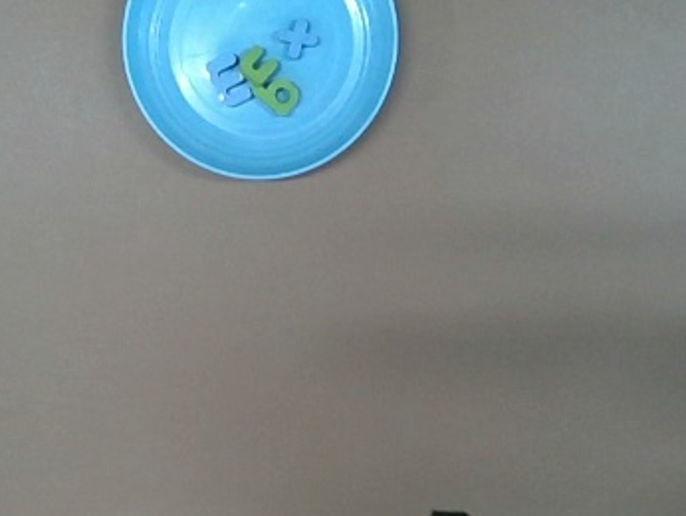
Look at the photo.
Distance of the blue plate at (155, 78) from the lens? Use millimetres.
=> approximately 560 mm
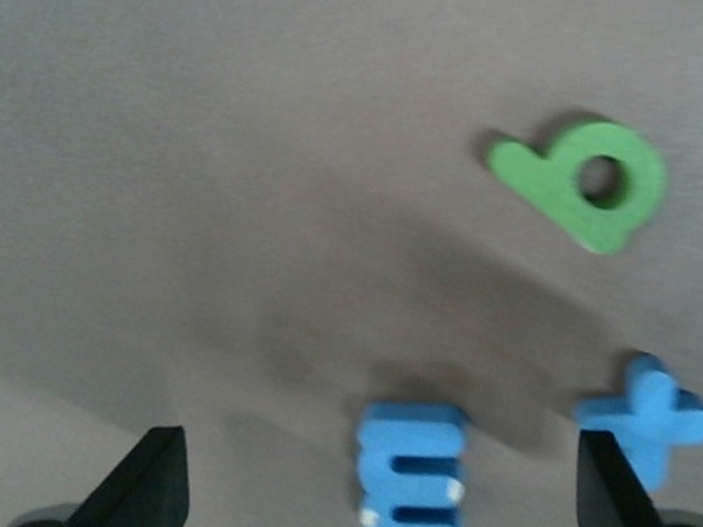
Distance of the blue t-shaped letter at (649, 414) from the lens? Use millimetres.
=> approximately 146 mm
